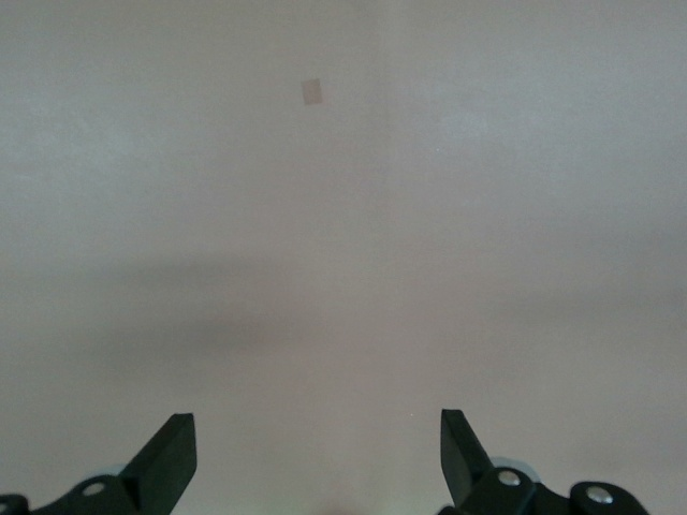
Q: How far off is the point at x=251, y=388 from whoever took this picture? (in meters)
A: 0.608 m
Q: Could you estimate how far the point at x=619, y=386 is from the camera? (in meters)
A: 0.615 m
Q: How far is the point at x=512, y=111 from where the picture was taken? (in meters)
A: 0.533 m
Q: The point at x=458, y=289 is how far from the camera? (in meters)
A: 0.581 m
Q: how far between the point at x=512, y=111 and the point at x=251, y=388
(in meters)
A: 0.524 m
Q: How far from the camera would you say the point at x=390, y=343 is? (in meters)
A: 0.596 m
Q: Is the point at x=413, y=176 more than 0.3 m from where the picture was taken? Answer yes or no.
A: yes
Q: Estimate the camera's range to the point at x=636, y=294. (in meters)
A: 0.586 m
